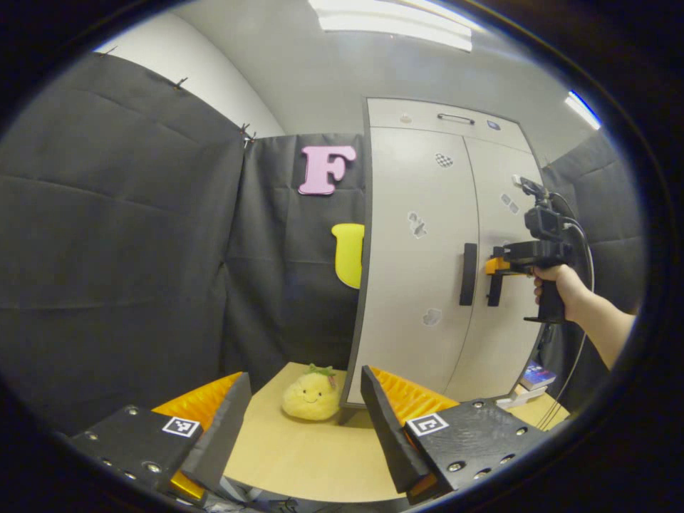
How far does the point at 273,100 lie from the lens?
6.656 feet

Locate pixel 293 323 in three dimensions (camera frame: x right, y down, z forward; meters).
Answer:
(-0.229, 0.374, 1.058)

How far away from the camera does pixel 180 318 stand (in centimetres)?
69.8

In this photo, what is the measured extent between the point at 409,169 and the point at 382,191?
0.103 m

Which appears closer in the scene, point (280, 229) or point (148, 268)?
point (148, 268)

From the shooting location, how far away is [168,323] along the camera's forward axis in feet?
2.095

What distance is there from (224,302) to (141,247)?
514mm

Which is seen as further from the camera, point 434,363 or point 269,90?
point 269,90

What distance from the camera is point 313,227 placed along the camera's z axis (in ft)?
3.521

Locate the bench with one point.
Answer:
(305, 456)

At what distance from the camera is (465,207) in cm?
50.0

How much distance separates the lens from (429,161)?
52.0 cm

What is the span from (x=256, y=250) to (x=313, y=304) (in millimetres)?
401

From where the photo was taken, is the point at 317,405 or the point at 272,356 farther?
the point at 272,356

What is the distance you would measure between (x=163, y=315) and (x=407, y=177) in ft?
3.125

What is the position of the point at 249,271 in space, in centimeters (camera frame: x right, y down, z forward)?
(-43.9, 8.3, 101.2)

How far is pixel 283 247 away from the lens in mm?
1071

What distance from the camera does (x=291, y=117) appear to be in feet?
7.874
